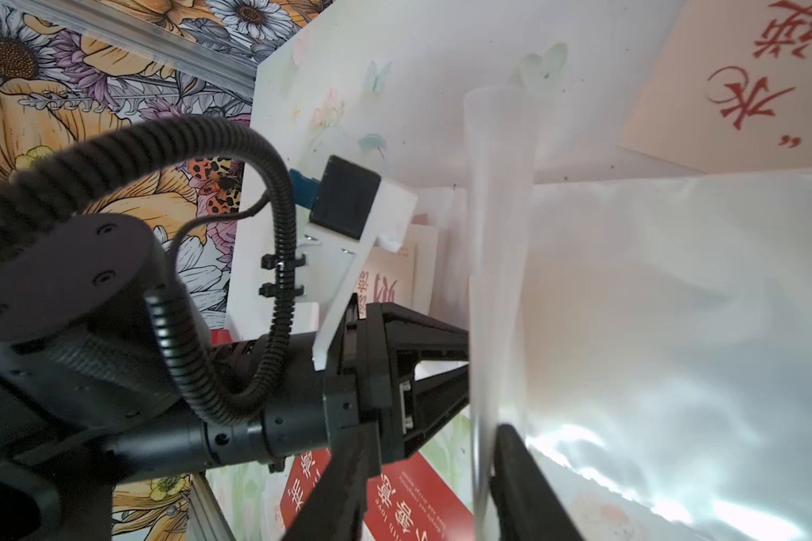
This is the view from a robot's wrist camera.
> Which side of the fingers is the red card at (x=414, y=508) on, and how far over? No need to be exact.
Left 12 mm
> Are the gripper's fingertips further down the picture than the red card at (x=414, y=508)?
No
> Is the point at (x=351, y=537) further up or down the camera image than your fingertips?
Down
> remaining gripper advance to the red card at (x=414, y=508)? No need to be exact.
About 95 mm
